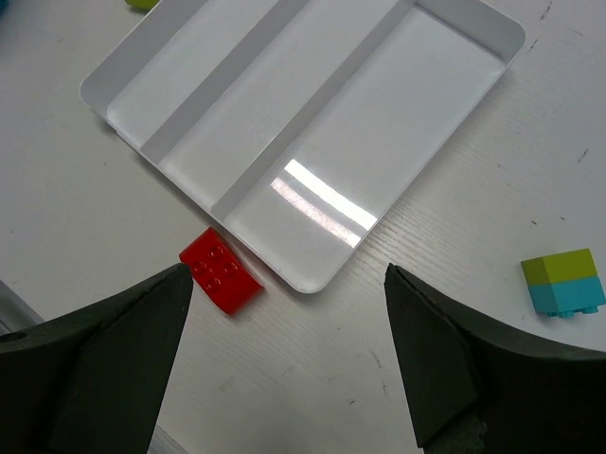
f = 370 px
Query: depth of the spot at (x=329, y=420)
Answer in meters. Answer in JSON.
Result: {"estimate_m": 0.27}
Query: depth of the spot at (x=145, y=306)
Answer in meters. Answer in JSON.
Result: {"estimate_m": 0.11}
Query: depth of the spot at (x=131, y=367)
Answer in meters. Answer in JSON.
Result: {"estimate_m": 0.10}
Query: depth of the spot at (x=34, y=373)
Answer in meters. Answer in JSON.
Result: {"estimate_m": 0.06}
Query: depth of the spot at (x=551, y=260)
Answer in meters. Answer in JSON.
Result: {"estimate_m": 0.25}
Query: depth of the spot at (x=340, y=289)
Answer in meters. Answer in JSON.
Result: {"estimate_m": 0.29}
